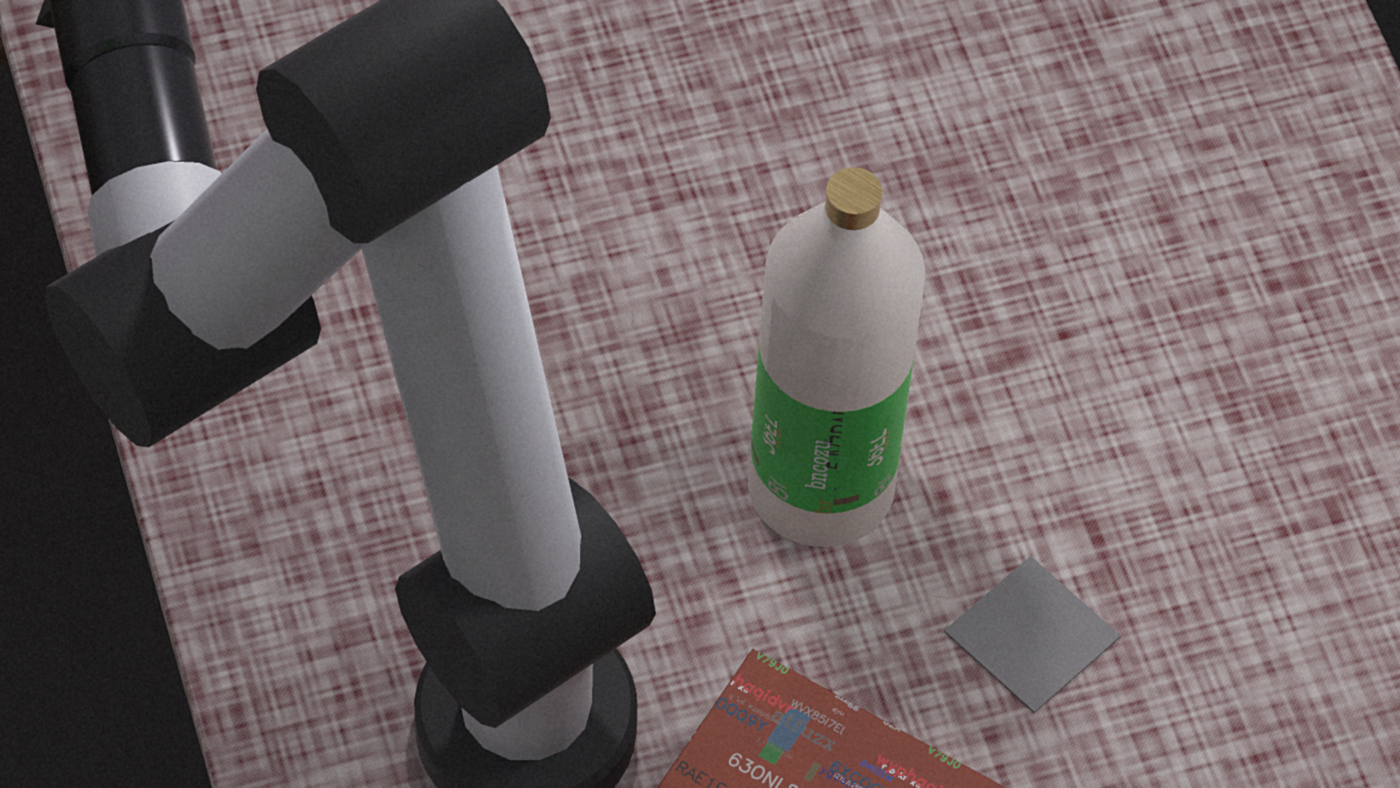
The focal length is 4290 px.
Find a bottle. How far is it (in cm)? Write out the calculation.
Position in the image: (834, 366)
Endpoints: (759, 346), (912, 367)
Size in pixels = sqrt((912 - 759)**2 + (367 - 346)**2) = 154 px
Real size ~ 8.7 cm
Depth = focal length * real size / size in pixels = 4290 * 8.7 / 154 = 242.4 cm
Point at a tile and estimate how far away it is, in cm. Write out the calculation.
Position in the image: (1032, 634)
Endpoints: (987, 593), (1077, 674)
Size in pixels = sqrt((1077 - 987)**2 + (674 - 593)**2) = 121 px
Real size ~ 7.2 cm
Depth = focal length * real size / size in pixels = 4290 * 7.2 / 121 = 255.3 cm
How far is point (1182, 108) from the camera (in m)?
2.711
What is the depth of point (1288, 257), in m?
2.655
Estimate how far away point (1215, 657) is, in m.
2.508
